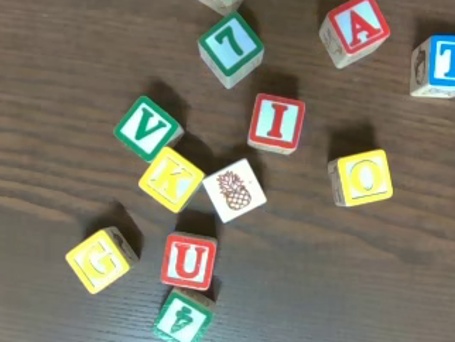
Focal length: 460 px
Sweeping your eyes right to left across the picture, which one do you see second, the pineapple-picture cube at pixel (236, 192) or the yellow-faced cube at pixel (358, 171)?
the pineapple-picture cube

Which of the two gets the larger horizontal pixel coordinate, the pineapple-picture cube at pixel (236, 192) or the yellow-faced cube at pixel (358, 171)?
the yellow-faced cube

